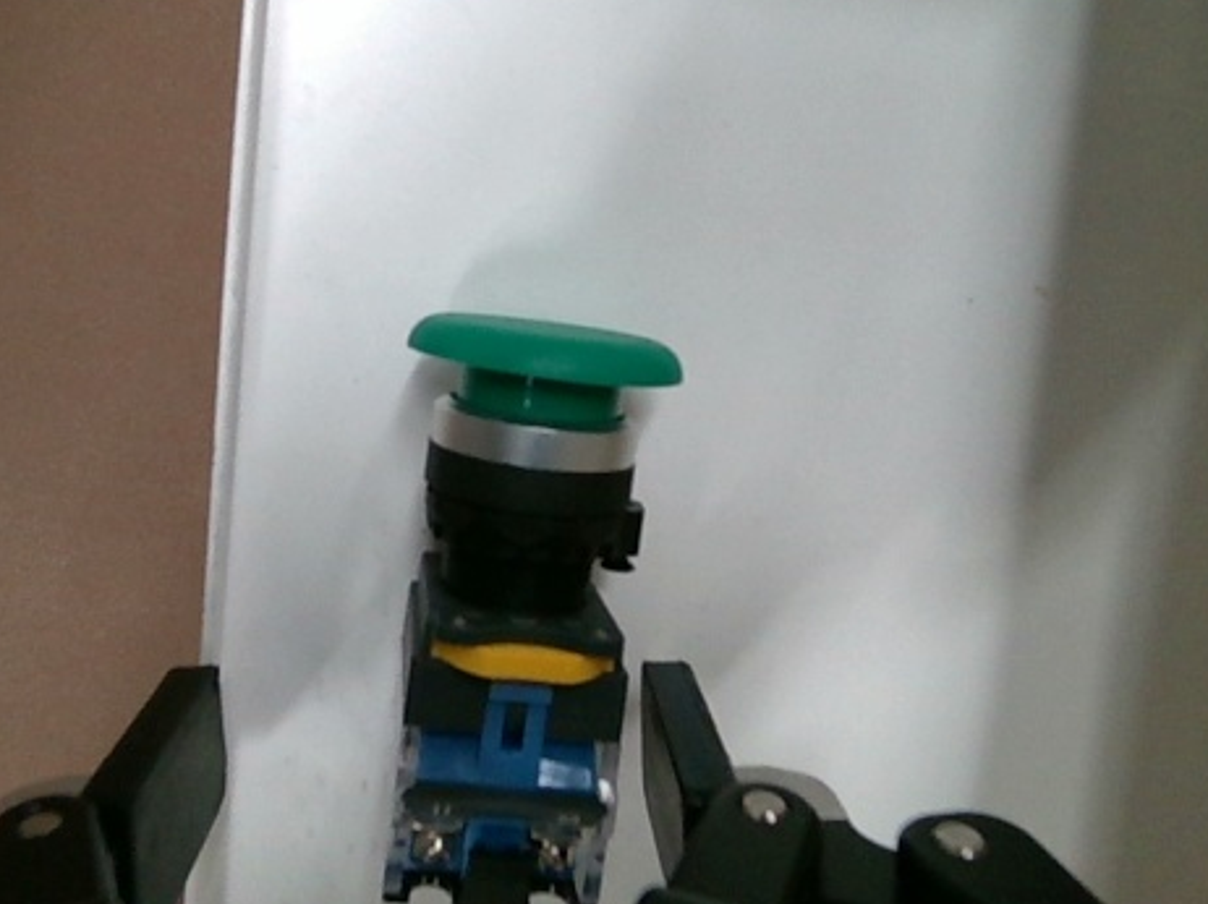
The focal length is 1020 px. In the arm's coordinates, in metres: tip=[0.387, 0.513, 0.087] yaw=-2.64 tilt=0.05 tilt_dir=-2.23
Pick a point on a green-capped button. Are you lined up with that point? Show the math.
Green-capped button: pixel (532, 576)
Where the gripper would land: (431, 709)
Gap right in the image: about 0.015 m
Gap up in the image: about 0.031 m
Image right, in the arm's axes = (cos(yaw), sin(yaw)) = (cos(-2.64), sin(-2.64)) = (-0.877, -0.481)
Image up, in the arm's axes = (-sin(yaw), cos(yaw)) = (0.481, -0.877)
Move = gap right * image right + gap up * image up = 0.015 * (-0.877, -0.481) + 0.031 * (0.481, -0.877) = (0.002, -0.034) m
New position = tip + move = (0.387, 0.513) + (0.002, -0.034) = (0.389, 0.479) m
Length of the move = sqrt(0.002^2 + (-0.034)^2) = 0.034 m
Lined up (within 0.02 m)? 0.034 >= 0.02, so no
